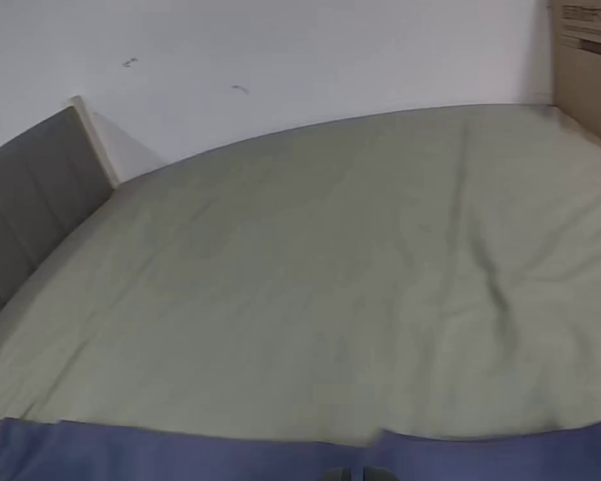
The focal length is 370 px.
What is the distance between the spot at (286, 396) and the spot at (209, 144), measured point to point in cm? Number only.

104.5

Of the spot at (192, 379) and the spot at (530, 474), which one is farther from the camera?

spot at (192, 379)

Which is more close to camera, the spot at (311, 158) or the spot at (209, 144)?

spot at (311, 158)

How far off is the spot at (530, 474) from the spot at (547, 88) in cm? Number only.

110.7

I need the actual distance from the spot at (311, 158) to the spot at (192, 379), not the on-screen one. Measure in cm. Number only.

58.5

